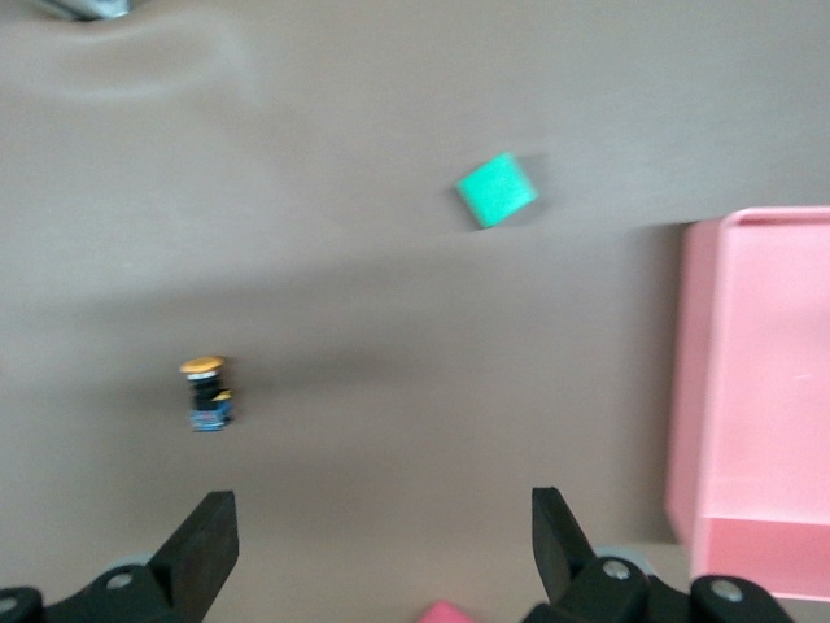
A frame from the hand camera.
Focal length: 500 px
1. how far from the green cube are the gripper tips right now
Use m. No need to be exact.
About 0.34 m straight-line.
